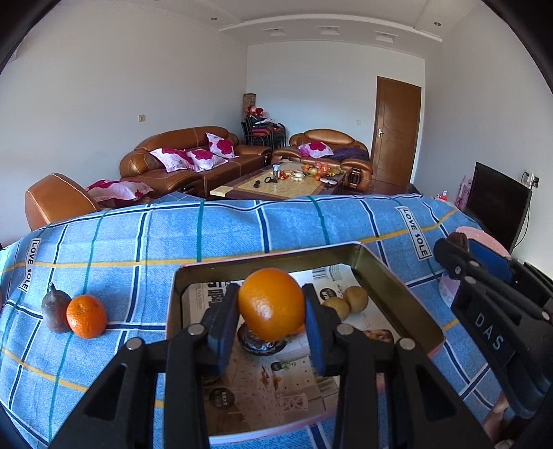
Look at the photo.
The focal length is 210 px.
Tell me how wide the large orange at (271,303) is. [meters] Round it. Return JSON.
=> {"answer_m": 0.03}
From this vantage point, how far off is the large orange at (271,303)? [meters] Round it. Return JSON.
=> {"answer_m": 0.09}
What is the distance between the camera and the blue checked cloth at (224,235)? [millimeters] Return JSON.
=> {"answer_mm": 245}
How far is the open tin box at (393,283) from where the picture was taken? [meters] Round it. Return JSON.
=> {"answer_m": 0.17}
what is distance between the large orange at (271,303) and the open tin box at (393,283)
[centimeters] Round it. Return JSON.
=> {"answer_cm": 14}
